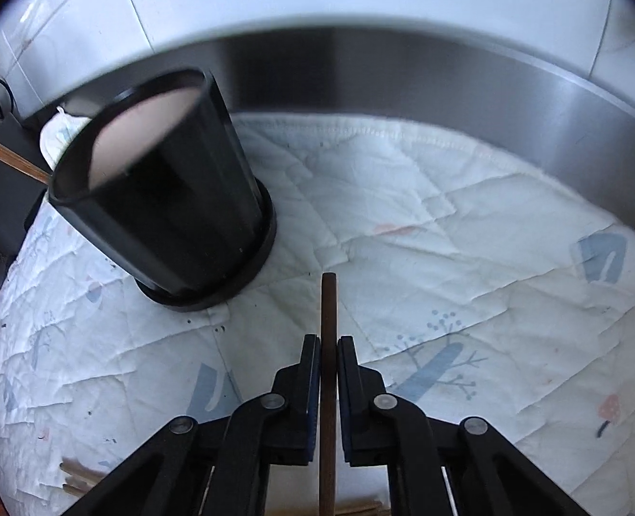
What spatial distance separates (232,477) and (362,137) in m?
0.20

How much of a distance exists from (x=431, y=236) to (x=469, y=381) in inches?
3.72

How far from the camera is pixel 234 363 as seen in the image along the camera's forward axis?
0.16 m

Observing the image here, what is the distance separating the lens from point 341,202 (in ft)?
0.67

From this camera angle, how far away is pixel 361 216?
0.20 m

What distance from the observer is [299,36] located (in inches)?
5.68

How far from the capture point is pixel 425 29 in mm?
129

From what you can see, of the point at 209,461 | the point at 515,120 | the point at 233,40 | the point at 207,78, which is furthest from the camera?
the point at 233,40

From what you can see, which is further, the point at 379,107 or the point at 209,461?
the point at 379,107

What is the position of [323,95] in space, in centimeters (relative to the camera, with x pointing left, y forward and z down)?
(-0.3, 17.7, -11.0)

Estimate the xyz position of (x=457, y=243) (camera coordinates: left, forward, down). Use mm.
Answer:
(-91, 177, -10)

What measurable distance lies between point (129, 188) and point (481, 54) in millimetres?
185

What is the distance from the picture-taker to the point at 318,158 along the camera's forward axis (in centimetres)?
21.2

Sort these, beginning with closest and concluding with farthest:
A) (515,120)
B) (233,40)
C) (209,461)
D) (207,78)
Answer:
(209,461) < (207,78) < (515,120) < (233,40)

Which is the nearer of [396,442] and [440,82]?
[396,442]

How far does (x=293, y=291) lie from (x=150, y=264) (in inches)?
3.40

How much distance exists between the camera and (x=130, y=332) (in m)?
0.18

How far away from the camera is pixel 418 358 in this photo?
5.85 inches

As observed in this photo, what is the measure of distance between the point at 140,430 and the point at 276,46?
0.26m

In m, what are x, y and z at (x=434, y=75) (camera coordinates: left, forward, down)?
(-0.066, 0.137, -0.106)

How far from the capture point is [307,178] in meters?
0.22

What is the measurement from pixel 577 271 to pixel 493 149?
103 millimetres

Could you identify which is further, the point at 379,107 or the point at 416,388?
the point at 379,107
